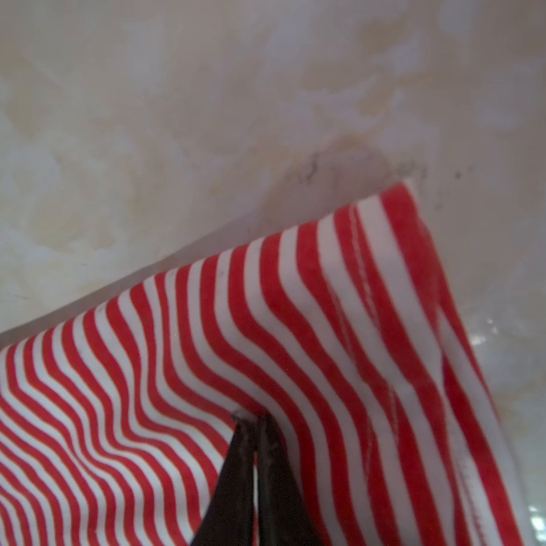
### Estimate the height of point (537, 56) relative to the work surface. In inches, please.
0.0 in.

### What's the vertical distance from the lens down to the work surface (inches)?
3.2 in.

